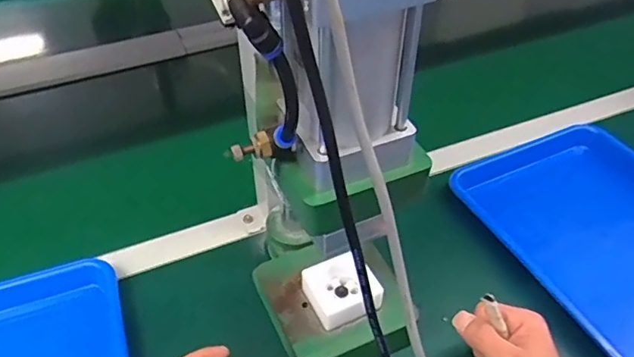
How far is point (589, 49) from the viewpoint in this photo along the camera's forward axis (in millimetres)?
1142

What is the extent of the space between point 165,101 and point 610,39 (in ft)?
3.91

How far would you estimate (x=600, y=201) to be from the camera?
668 mm

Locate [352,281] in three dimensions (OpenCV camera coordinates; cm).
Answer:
(3.5, 10.2, 51.7)

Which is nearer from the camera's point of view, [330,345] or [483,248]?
[330,345]

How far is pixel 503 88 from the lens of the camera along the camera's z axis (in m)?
1.35

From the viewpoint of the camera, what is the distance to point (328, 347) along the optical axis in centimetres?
47.9

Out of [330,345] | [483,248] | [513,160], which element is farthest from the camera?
[513,160]

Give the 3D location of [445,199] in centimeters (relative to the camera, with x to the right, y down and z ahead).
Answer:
(15.3, 2.7, 63.3)

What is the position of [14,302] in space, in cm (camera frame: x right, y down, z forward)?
(-32.3, 13.4, 56.0)

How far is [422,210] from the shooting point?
601 millimetres

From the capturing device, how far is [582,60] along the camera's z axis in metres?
1.18

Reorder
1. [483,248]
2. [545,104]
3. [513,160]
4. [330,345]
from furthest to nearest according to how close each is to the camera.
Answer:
[545,104]
[513,160]
[483,248]
[330,345]

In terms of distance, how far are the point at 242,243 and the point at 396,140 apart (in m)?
0.32

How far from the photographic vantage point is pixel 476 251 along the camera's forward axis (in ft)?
1.93

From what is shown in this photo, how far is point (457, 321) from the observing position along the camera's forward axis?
0.47m

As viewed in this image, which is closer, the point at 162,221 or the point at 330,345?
the point at 330,345

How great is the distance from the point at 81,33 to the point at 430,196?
152.2 centimetres

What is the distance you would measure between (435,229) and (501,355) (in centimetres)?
18.4

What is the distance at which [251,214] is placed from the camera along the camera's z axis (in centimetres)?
65.1

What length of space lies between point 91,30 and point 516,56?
4.149 feet

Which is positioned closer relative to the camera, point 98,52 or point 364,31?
point 364,31

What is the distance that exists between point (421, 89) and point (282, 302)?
101.0 cm
